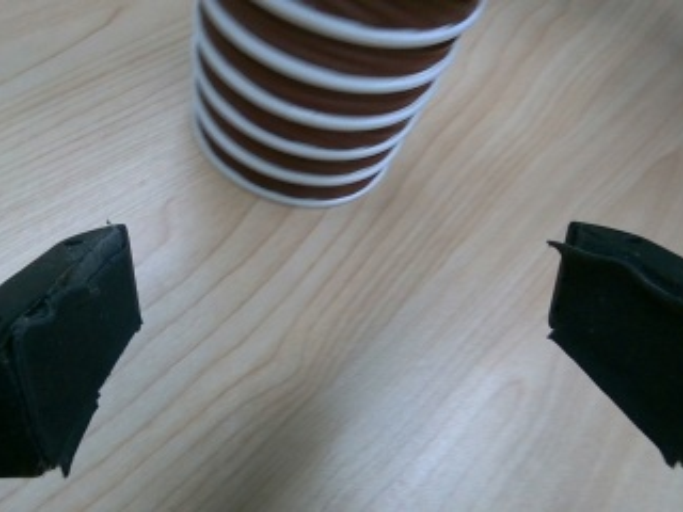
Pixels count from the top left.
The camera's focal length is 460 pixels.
(1) Please tell me whether the surface at (180, 141) or the surface at (538, 254) is farther from the camera.
Solution: The surface at (538, 254) is farther.
(2) The surface at (178, 50) is less than 34 cm from camera, true?
Solution: Yes
(3) distance camera the surface at (504, 321)
Solution: 18.6 cm from the camera.
(4) What is the distance between the camera and the surface at (355, 432)?
Solution: Close to 14.8 cm.
(5) Could you work out the distance between the surface at (178, 50) and the surface at (538, 254)?
Solution: I get 18.4 cm.
(6) Checking: how far is the surface at (487, 393) from my camera right now?
Solution: Roughly 16.9 cm from the viewpoint.
